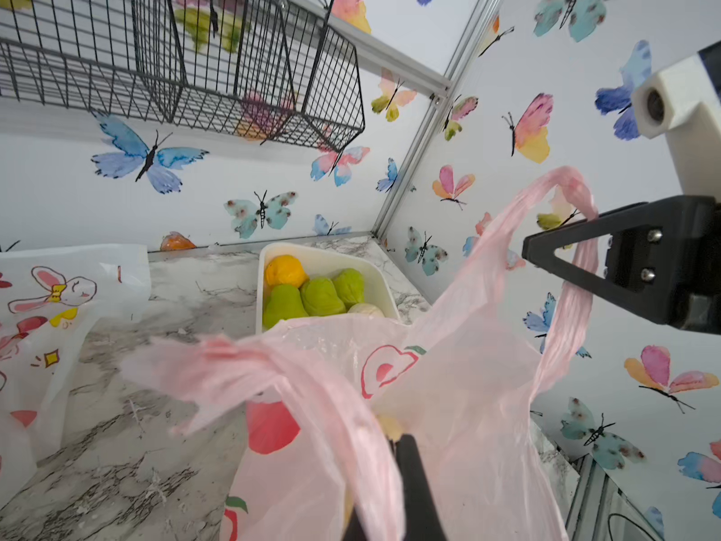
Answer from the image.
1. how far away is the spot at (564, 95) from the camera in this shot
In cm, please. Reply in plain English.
The camera sees the spot at (564, 95) at a depth of 55.2 cm.
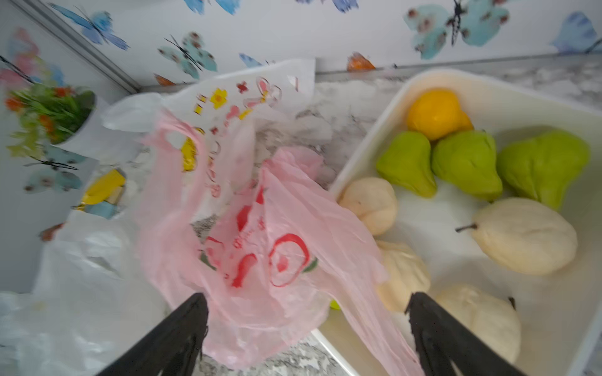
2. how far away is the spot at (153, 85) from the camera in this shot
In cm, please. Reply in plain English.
The camera sees the spot at (153, 85) at a depth of 62.8 cm.
